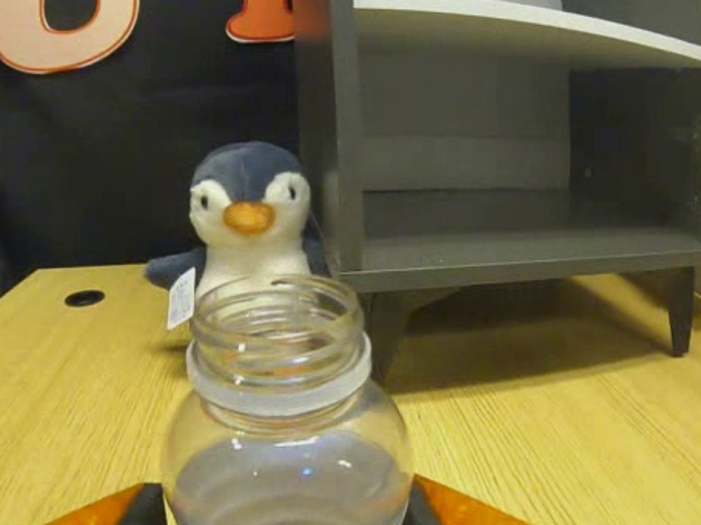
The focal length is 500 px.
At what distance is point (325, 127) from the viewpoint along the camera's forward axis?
0.343m

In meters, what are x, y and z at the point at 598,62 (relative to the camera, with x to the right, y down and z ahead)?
(0.281, -0.244, 0.450)

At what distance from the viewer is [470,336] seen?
0.494m

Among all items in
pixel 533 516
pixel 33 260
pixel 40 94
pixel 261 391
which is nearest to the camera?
pixel 261 391

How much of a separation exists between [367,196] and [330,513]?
18.57 inches

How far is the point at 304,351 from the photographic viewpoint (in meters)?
0.101

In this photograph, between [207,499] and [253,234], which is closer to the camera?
[207,499]

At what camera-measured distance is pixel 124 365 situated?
44.6 cm

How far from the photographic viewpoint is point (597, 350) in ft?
1.494

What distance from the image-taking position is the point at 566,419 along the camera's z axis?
0.357m

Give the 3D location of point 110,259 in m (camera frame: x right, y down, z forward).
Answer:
(-0.413, -0.007, 0.778)

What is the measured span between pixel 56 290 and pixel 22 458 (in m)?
0.410

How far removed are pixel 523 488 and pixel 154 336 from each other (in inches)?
16.32

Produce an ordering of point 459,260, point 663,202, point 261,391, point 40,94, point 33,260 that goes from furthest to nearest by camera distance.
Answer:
1. point 33,260
2. point 40,94
3. point 663,202
4. point 459,260
5. point 261,391

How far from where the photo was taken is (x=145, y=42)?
64.2 centimetres

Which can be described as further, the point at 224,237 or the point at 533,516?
the point at 224,237

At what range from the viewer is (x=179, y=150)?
2.336ft

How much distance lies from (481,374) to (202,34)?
65.1 centimetres

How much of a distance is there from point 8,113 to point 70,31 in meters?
0.194

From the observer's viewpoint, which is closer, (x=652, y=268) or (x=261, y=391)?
(x=261, y=391)

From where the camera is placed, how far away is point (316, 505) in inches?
3.98

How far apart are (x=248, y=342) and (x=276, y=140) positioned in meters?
0.670

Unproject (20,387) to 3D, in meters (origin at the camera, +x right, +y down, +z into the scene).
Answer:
(-0.315, 0.140, 0.385)
